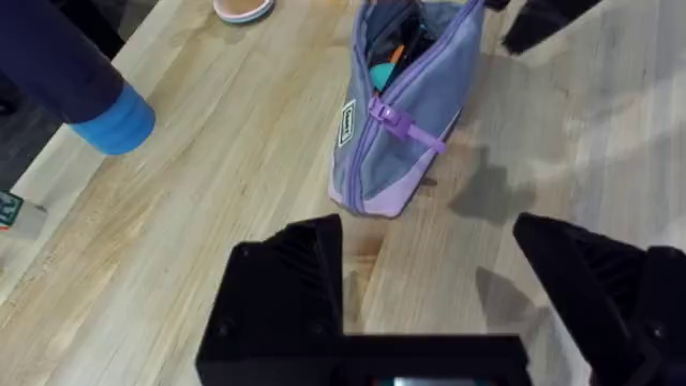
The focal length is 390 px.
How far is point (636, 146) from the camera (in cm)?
34.2
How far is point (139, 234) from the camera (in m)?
0.378
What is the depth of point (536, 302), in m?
0.298
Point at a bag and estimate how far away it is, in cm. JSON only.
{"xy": [397, 122], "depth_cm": 28.5}
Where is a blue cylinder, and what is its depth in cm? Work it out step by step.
Position in the image: (56, 65)
Edges: (41, 105), (95, 46)
Apparent size = √((95 − 41)² + (105 − 46)²) = 80 px
Actual size ≈ 7.2 cm
Distance from the camera = focal length × actual size / apparent size = 390 × 7.2 / 80 = 35.1 cm
